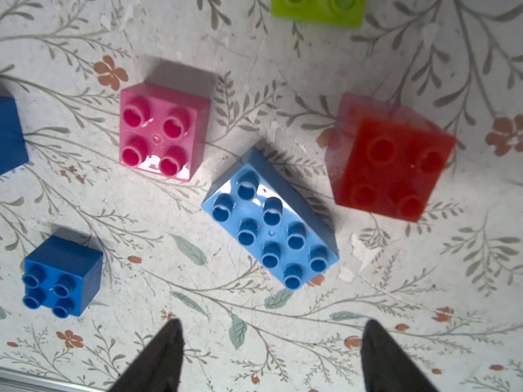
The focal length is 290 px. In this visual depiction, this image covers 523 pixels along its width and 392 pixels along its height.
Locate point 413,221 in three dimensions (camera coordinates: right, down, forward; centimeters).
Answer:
(5.3, 0.8, 9.7)

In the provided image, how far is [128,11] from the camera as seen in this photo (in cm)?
11.6

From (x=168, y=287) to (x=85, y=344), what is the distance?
3.55 inches

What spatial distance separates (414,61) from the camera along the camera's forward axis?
111mm

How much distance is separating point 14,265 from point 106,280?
5.9 cm

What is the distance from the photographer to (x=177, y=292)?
188 mm

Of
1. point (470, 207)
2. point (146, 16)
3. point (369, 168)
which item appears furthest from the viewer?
point (470, 207)

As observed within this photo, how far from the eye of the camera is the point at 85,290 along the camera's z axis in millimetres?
173

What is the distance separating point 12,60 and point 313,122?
13.9 cm

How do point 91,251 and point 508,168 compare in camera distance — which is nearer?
point 508,168

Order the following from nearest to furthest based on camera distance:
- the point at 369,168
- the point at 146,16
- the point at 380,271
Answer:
1. the point at 369,168
2. the point at 146,16
3. the point at 380,271

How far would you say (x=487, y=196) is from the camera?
13.5 cm

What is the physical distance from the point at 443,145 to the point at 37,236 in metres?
0.214

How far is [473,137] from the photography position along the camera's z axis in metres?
0.123

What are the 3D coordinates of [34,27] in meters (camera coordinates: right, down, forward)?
(-0.098, -0.069, 0.124)

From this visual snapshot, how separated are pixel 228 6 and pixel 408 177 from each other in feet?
0.302

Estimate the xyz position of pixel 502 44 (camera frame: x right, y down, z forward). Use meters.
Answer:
(0.096, -0.057, 0.105)

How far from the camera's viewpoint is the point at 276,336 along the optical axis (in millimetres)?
197

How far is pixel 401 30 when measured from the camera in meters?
0.107

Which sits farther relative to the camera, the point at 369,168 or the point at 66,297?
the point at 66,297

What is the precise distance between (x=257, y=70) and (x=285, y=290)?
0.120 m

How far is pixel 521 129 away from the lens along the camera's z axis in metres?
0.119

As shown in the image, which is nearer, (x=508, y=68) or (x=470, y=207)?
(x=508, y=68)
